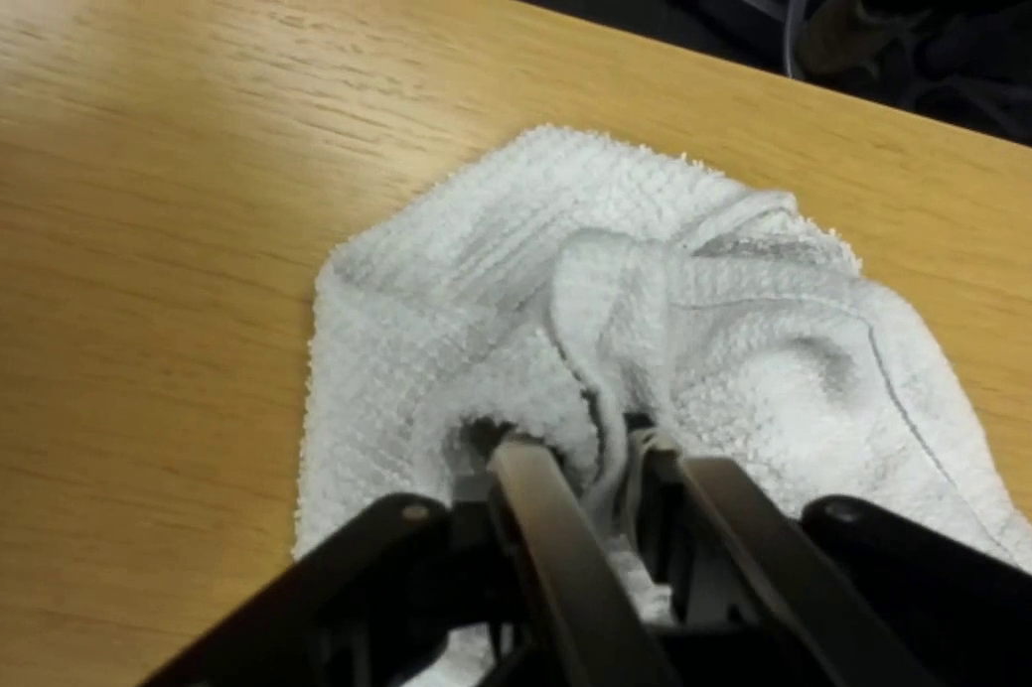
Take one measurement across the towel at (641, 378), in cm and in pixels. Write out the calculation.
True size ~ 16.9 cm
Edges: (316, 321), (984, 439)
Size in the image = sqrt((984 - 316)**2 + (439 - 321)**2) = 678 px
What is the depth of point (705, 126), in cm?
20.7
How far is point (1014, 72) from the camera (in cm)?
117.1
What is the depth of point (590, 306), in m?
0.164
